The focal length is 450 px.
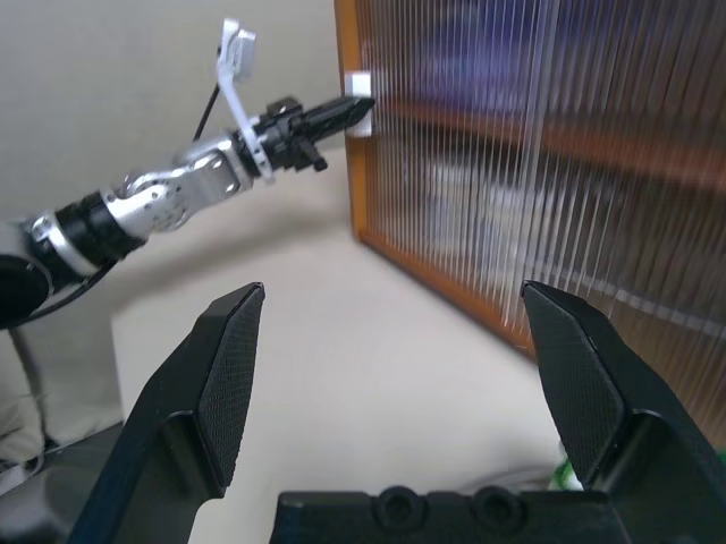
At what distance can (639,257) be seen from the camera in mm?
248

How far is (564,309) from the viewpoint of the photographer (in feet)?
0.29

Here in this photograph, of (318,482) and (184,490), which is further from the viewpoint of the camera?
(318,482)

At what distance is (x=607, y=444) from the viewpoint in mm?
70

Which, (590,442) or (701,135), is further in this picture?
(701,135)

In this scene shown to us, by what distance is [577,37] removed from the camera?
238 mm

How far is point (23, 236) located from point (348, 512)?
0.38m

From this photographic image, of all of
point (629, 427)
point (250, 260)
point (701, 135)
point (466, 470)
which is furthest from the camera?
point (250, 260)

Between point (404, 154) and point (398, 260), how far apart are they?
0.11 meters

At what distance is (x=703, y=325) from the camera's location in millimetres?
230

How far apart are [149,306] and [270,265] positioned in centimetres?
12.4

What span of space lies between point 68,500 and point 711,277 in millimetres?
520

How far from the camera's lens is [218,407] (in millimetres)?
75

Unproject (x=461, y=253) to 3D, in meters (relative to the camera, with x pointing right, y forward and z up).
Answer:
(0.089, 0.381, 0.015)

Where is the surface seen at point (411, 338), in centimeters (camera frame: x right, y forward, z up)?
(4.4, 36.2, -5.4)

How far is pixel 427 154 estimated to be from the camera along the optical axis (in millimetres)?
379

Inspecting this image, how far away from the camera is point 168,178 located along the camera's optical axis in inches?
14.26

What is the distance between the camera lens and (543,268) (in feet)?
1.00

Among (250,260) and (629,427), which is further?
(250,260)

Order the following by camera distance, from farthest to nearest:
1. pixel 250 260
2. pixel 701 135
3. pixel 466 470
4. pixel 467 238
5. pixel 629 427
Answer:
pixel 250 260
pixel 467 238
pixel 466 470
pixel 701 135
pixel 629 427

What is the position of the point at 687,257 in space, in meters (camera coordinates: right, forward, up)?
(0.169, 0.226, 0.007)

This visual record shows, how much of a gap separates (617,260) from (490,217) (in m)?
0.10

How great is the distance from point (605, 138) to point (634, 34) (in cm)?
5.1
